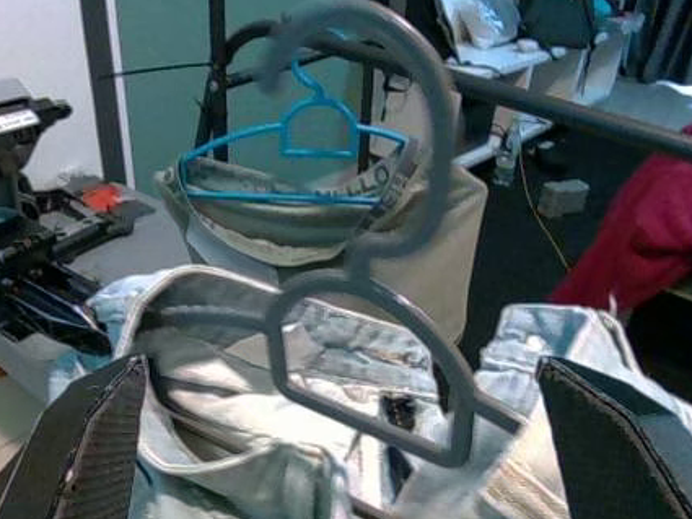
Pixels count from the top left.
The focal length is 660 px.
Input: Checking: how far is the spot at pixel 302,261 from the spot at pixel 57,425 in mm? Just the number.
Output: 617
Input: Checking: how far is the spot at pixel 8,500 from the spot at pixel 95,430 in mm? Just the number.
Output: 14
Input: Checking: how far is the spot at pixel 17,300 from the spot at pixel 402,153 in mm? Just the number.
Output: 460
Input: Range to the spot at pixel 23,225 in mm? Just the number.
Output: 344
